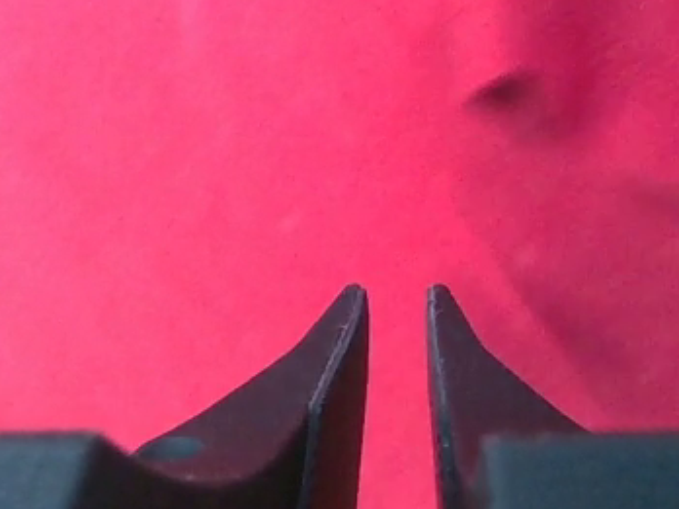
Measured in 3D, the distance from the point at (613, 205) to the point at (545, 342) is 3.7 cm.
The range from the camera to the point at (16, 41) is 23.3 cm.
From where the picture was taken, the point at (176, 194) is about 21.9 cm away.
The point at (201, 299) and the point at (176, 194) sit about 3.1 cm from each other.
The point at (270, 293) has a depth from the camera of 21.3 cm.
